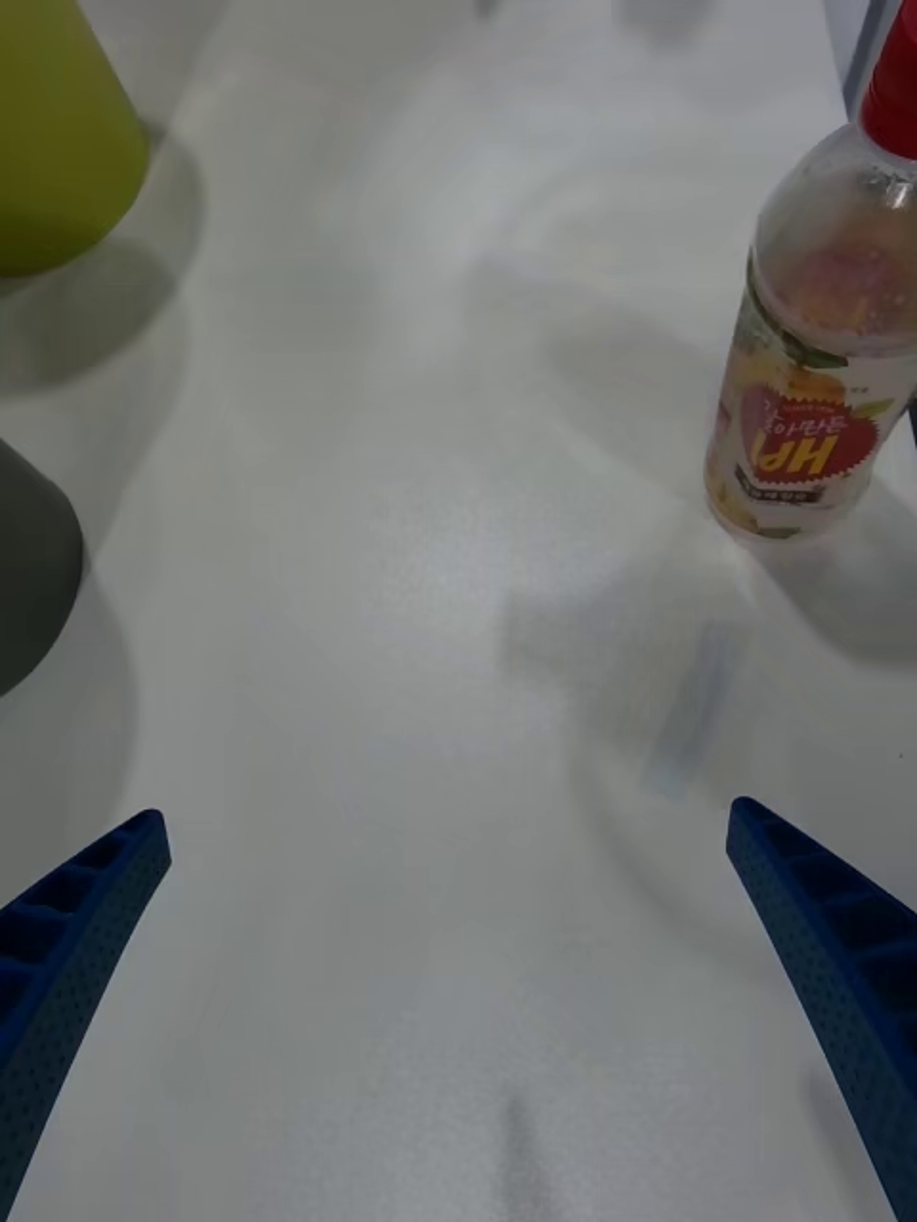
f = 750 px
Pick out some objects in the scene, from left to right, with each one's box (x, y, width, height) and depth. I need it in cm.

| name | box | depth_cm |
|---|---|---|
| yellow-green cup | [0, 0, 147, 275] | 44.3 |
| plastic bottle | [705, 0, 212, 540] | 21.9 |

